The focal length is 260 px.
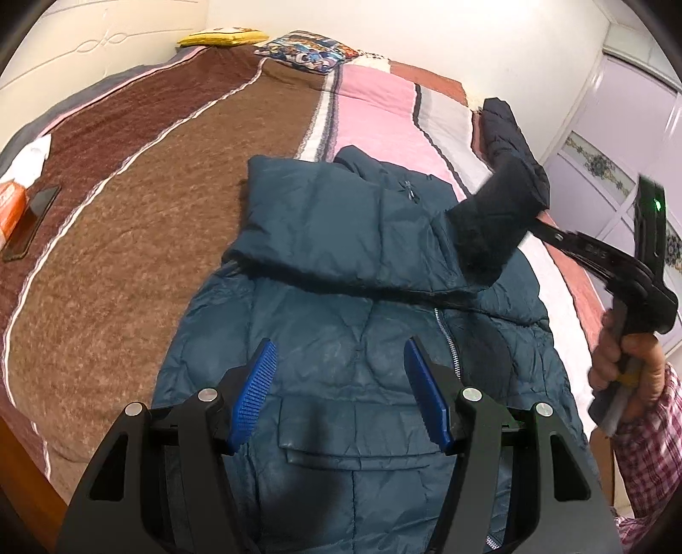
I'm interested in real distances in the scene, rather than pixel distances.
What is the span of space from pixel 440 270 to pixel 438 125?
1.036 m

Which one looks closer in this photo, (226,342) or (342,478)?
(342,478)

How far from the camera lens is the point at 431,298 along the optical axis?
0.260 meters

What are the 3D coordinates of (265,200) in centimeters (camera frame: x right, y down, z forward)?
(-6.8, -7.7, 23.4)

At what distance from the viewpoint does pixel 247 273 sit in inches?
8.88

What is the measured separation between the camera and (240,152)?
1.235 ft

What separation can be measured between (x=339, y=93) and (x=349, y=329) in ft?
3.279

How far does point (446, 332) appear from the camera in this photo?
25.8cm

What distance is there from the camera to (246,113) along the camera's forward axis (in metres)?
0.492

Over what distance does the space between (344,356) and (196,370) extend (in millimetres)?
114

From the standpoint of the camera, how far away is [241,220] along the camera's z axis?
28.9 cm

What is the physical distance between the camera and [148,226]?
0.785 feet

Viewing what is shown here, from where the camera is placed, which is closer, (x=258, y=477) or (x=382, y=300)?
(x=258, y=477)

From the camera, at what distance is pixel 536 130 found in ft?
3.940

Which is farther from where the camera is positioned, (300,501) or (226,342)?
(226,342)

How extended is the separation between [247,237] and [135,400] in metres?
0.174

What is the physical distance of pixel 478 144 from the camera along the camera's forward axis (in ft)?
3.254

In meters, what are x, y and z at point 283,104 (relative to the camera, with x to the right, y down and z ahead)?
(-0.150, -0.493, 0.598)

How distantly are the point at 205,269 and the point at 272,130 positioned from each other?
1.211 ft

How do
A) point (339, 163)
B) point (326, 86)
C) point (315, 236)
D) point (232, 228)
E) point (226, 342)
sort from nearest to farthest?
point (226, 342)
point (315, 236)
point (232, 228)
point (339, 163)
point (326, 86)

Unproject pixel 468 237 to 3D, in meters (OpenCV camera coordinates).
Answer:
(0.134, -0.046, 0.244)

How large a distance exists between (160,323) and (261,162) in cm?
20.6

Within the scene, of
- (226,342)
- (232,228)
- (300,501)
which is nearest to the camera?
(300,501)
